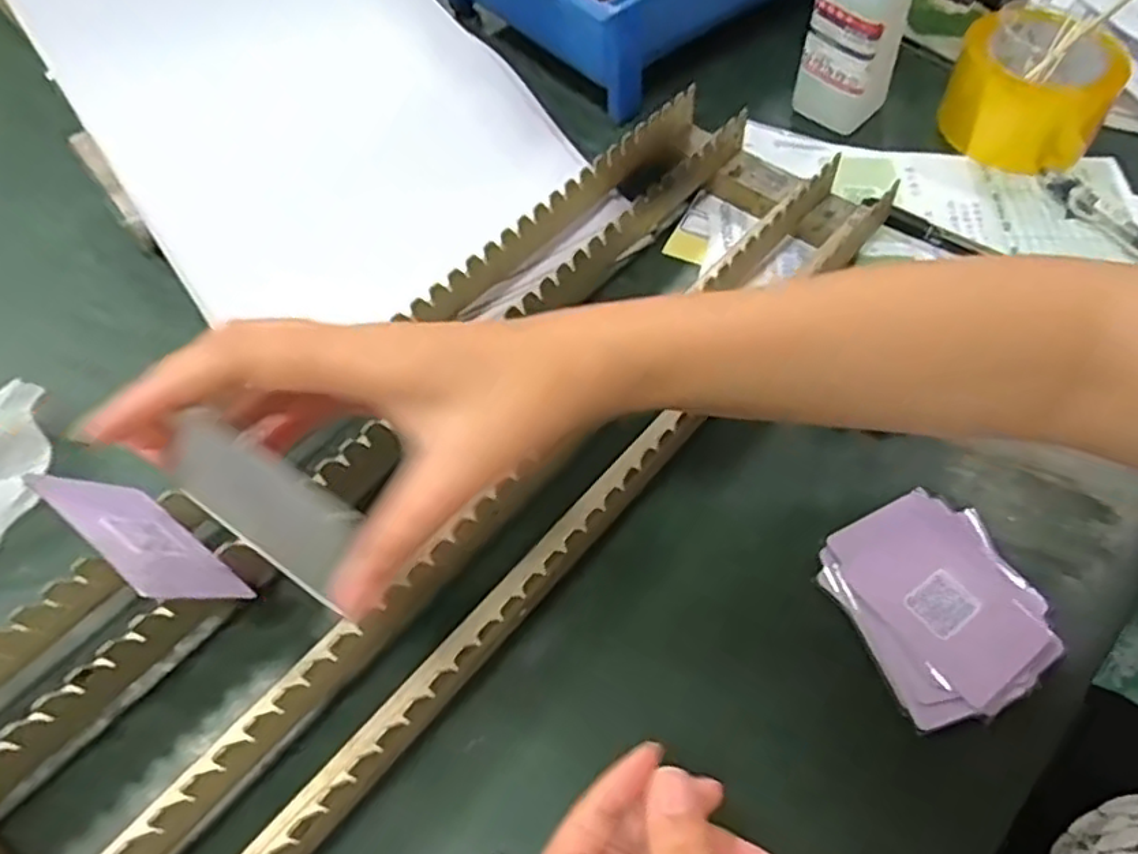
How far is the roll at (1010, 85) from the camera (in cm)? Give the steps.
Edge pixels: (1062, 12), (1001, 172)
Actual span ≈ 12.0 cm
Apparent span = √((1062 − 1001)² + (172 − 12)²) = 171 px
Focal length ≈ 770 px
Distance from the camera = focal length × actual span / apparent span = 770 × 12.0 / 171 = 54.0 cm
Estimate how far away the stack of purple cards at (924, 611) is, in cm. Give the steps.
Edge pixels: (876, 510), (1008, 706)
Actual span ≈ 11.3 cm
Apparent span = √((1008 − 876)² + (706 − 510)²) = 236 px
Distance from the camera = focal length × actual span / apparent span = 770 × 11.3 / 236 = 36.9 cm
